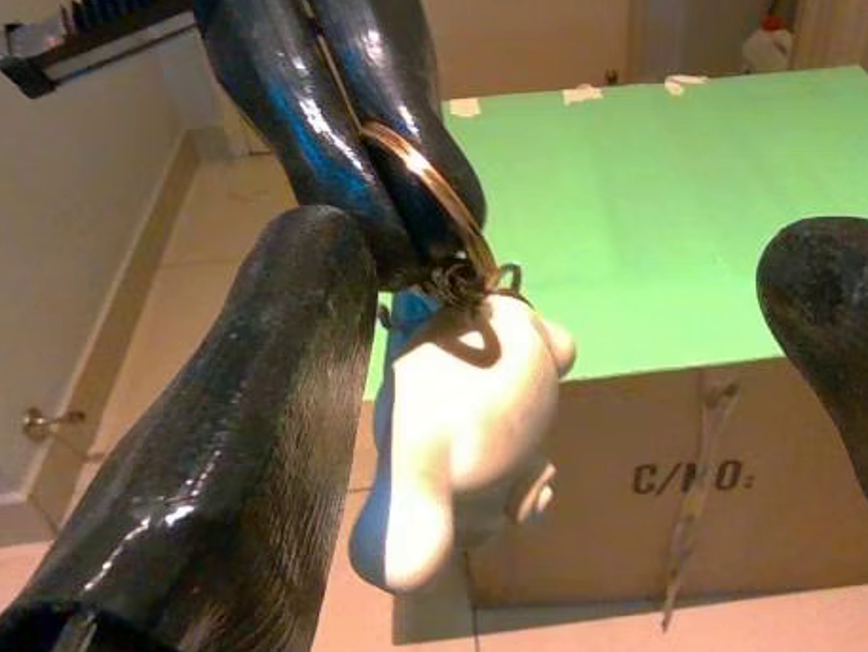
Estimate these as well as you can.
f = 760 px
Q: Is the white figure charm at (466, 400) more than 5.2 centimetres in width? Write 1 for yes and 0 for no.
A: 0
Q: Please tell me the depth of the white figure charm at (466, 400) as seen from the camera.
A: 0.102 metres
